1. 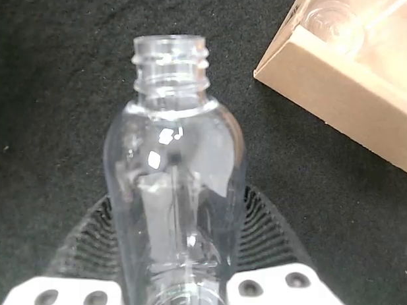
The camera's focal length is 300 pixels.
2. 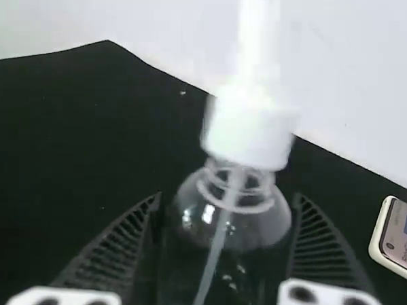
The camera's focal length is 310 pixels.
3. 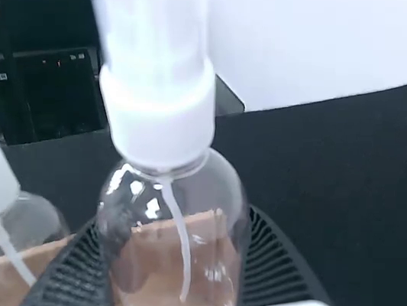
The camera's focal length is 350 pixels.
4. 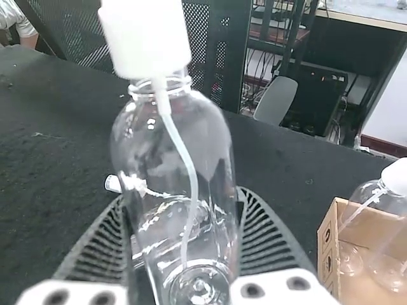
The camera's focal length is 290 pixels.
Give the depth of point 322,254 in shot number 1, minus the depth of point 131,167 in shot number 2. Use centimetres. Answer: -5.4cm
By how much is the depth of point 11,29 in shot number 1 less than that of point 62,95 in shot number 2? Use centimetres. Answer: 14.5cm
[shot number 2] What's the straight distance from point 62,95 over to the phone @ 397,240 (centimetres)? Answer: 31.0cm
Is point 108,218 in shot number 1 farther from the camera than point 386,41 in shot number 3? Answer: No
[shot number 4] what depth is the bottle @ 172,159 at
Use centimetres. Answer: 12.0cm
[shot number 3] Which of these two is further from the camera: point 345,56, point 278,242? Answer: Point 345,56
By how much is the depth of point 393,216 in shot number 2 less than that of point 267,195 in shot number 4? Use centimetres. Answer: 10.2cm
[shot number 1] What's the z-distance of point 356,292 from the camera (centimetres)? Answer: 18.4cm
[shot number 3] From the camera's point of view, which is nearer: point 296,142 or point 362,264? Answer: Point 362,264
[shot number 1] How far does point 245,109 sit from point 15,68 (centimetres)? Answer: 12.8cm
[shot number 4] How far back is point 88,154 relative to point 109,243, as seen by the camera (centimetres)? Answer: 22.8cm
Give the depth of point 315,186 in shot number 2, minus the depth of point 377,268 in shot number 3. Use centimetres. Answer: 5.5cm
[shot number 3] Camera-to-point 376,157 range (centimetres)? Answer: 29.6cm
